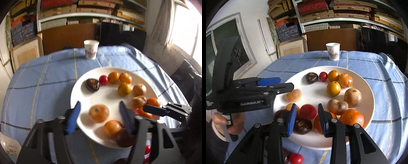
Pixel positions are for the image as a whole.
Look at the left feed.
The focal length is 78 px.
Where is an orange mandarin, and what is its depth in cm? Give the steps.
Position in the image: (98, 113)
Edge pixels: (88, 114), (109, 112)
Span in pixels = √((109 - 88)² + (114 - 112)²) = 21 px
Actual span ≈ 4.2 cm
Depth = focal length × actual span / span in pixels = 78 × 4.2 / 21 = 15.6 cm
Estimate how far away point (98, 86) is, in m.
0.220
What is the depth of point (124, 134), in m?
0.103
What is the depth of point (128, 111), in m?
0.088
